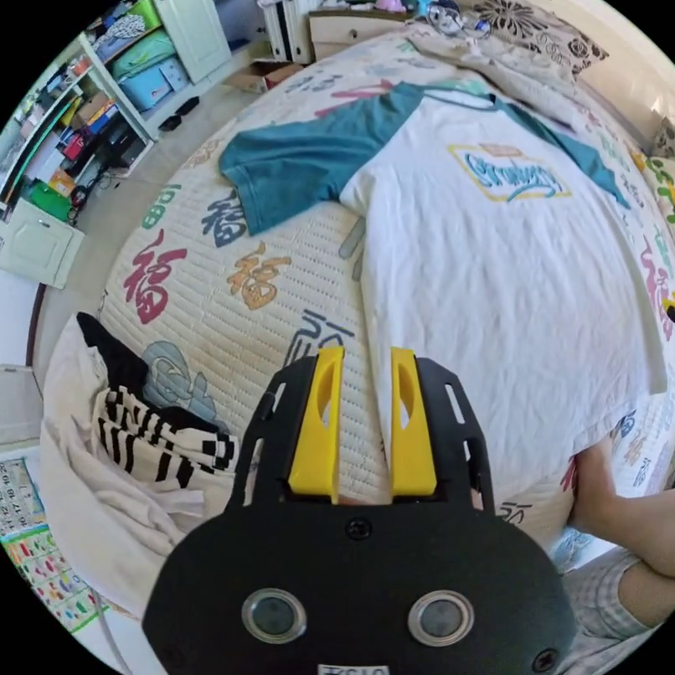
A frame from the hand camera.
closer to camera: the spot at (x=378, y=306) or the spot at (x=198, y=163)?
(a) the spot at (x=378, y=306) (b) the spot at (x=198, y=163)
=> (a)
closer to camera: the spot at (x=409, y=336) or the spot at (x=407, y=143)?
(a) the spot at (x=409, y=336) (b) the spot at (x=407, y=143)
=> (a)
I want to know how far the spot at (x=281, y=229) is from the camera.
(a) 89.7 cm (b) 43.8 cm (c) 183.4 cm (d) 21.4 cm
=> (d)
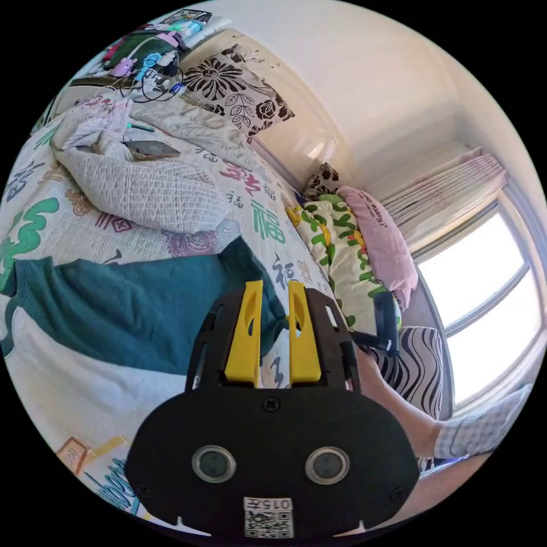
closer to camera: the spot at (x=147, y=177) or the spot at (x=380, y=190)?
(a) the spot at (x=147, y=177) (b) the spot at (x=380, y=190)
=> (a)
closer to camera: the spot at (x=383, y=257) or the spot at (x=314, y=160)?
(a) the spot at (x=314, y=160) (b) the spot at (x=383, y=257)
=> (b)
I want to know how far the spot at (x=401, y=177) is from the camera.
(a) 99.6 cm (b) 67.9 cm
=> (a)
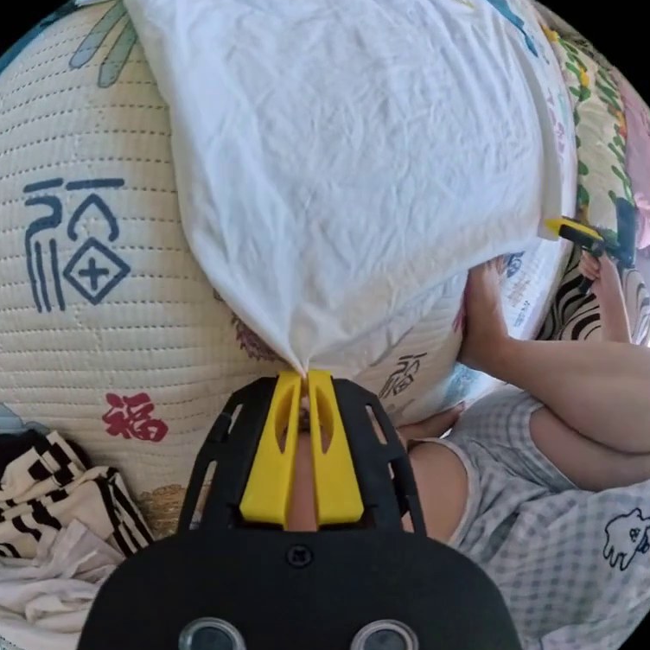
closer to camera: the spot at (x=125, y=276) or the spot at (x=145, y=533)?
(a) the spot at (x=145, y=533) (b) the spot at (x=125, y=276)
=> (b)
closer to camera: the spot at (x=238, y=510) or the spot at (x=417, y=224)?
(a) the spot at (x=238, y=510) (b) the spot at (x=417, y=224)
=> (a)
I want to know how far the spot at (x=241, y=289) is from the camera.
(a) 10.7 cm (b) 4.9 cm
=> (a)
